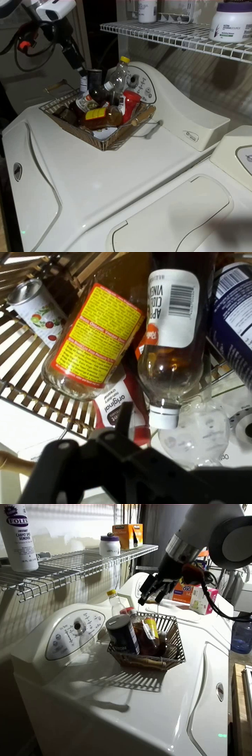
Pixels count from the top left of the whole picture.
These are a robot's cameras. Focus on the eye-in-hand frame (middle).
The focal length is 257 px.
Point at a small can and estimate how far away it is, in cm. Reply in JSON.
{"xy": [37, 313], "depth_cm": 27.1}
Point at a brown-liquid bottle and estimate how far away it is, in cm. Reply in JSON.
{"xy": [172, 371], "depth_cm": 22.6}
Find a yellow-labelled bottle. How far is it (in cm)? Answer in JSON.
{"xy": [97, 339], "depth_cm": 24.8}
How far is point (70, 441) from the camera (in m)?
0.109
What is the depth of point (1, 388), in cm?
28.1
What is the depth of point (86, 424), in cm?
36.1
